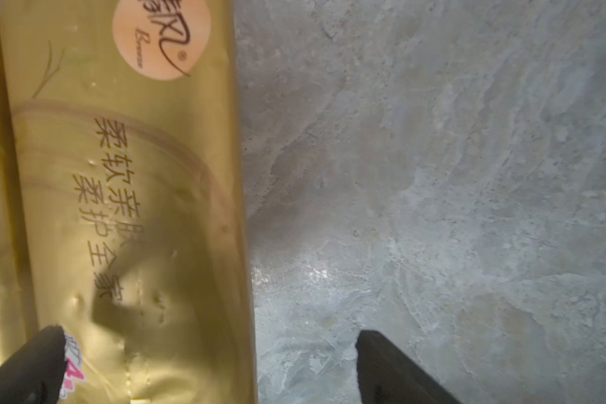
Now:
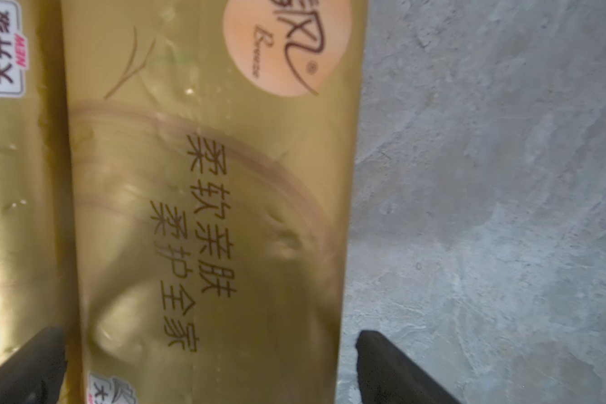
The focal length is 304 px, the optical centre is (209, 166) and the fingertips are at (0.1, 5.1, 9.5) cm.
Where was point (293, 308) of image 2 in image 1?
[195, 254]
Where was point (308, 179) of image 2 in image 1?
[192, 144]
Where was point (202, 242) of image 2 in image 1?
[115, 205]
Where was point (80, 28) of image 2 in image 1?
[11, 46]
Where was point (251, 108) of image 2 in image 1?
[140, 91]
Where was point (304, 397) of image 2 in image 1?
[215, 331]
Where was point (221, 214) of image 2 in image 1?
[128, 179]
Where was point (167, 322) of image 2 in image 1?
[97, 276]
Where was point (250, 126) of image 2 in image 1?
[141, 105]
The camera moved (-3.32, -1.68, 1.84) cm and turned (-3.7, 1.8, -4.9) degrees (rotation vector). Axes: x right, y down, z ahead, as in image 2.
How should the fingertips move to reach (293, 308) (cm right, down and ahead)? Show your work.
Match in image 1: (195, 254)
Lens distortion: small
Corrected for the turn = (195, 254) rotated by (3.7, -1.8, 4.9) degrees = (179, 231)
Parallax in x = 179 − 293 = -114 px
Pixels from centre = 179 − 209 = -30 px
Depth = (focal length × move right − pixels from centre × move ahead) / parallax = (304 × (-3.32) − (-30) × 1.84) / (-114) = (-1009.28 − (-55.2)) / (-114) = -954.08 / (-114) = 8.4 cm
Right of the camera ≈ 2.3 cm
Down from the camera ≈ 3.7 cm
Offset = (right, down, depth) − fingertips = (2.3, 3.7, 8.4) − (0.1, 5.1, 9.5) = (2.2, -1.4, -1.1) cm
Would the fingertips close on that exact spot? maybe
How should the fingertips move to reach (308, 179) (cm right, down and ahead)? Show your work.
Match in image 1: (192, 144)
Lens distortion: small
Corrected for the turn = (192, 144) rotated by (3.7, -1.8, 4.9) degrees = (185, 122)
Parallax in x = 185 − 308 = -123 px
Pixels from centre = 185 − 209 = -24 px
Depth = (focal length × move right − pixels from centre × move ahead) / parallax = (304 × (-3.32) − (-24) × 1.84) / (-123) = (-1009.28 − (-44.16)) / (-123) = -965.12 / (-123) = 7.8 cm
Right of the camera = (x − centre x) × depth / focal length = (308 − 209) × 7.8 / 304 = 2.5 cm
Down from the camera = (y − centre y) × depth / focal length = (179 − 166) × 7.8 / 304 = 0.3 cm
Offset = (right, down, depth) − fingertips = (2.5, 0.3, 7.8) − (0.1, 5.1, 9.5) = (2.4, -4.8, -1.7) cm
Would the fingertips close on that exact spot? no
